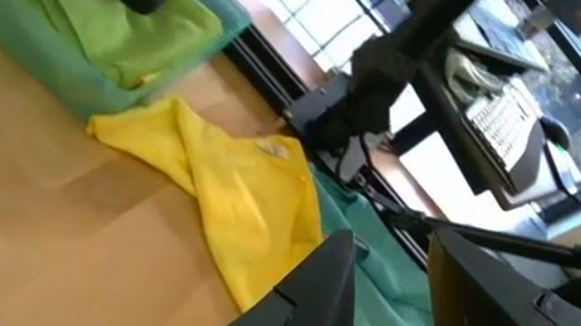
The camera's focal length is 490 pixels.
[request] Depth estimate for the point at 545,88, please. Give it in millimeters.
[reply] 3097 mm.
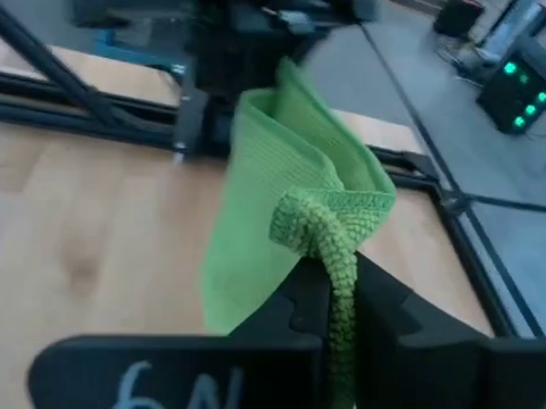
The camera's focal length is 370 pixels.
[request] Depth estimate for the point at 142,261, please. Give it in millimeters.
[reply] 394 mm.
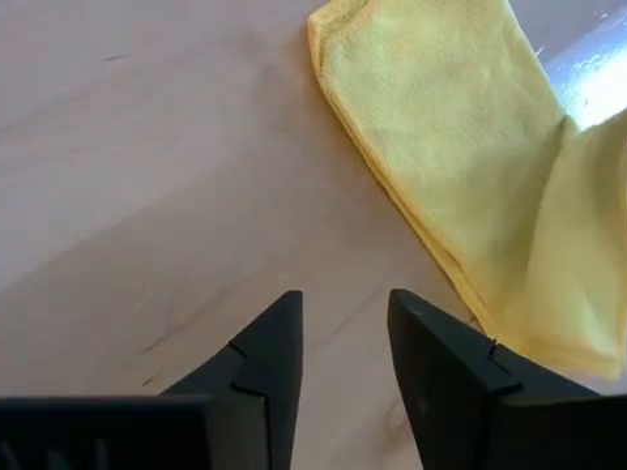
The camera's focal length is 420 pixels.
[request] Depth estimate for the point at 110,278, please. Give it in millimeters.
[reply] 158 mm.
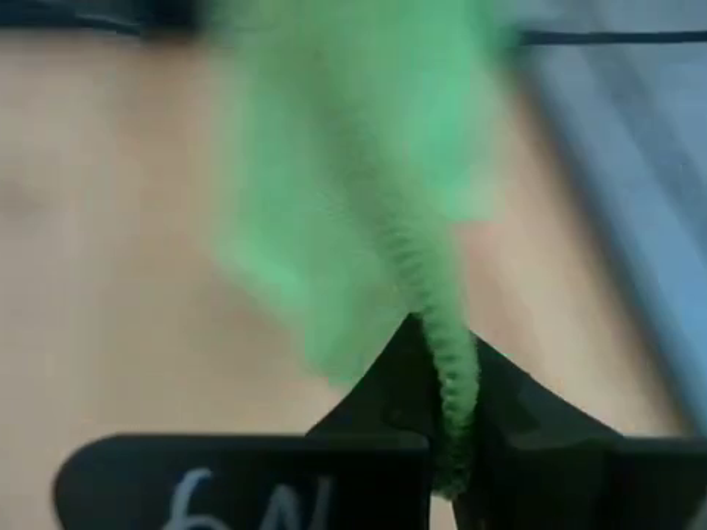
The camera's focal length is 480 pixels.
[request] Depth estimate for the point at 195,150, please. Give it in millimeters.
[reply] 436 mm.
